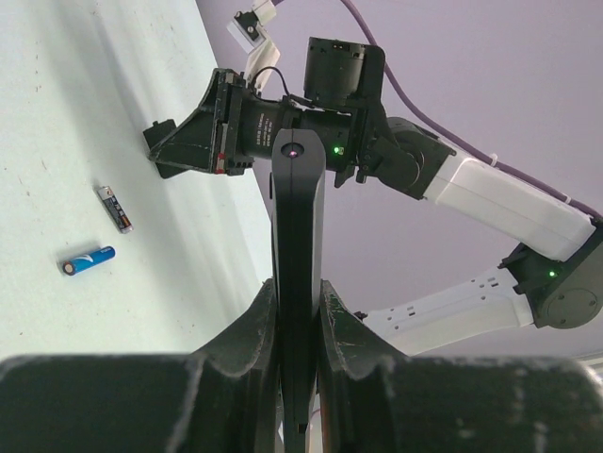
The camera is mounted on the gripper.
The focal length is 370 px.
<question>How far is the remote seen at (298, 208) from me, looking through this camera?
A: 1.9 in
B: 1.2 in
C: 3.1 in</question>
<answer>C: 3.1 in</answer>
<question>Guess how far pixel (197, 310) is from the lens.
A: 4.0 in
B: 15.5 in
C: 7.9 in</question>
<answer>B: 15.5 in</answer>
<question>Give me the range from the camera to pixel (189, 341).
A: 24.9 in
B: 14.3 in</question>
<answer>B: 14.3 in</answer>
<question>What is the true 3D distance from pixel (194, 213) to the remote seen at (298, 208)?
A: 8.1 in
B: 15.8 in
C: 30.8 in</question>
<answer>B: 15.8 in</answer>
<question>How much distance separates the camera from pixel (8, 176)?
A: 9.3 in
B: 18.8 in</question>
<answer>A: 9.3 in</answer>
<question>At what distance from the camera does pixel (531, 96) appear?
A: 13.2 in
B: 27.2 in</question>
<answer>B: 27.2 in</answer>
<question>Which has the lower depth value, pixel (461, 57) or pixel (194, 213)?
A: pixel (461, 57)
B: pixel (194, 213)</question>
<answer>B: pixel (194, 213)</answer>
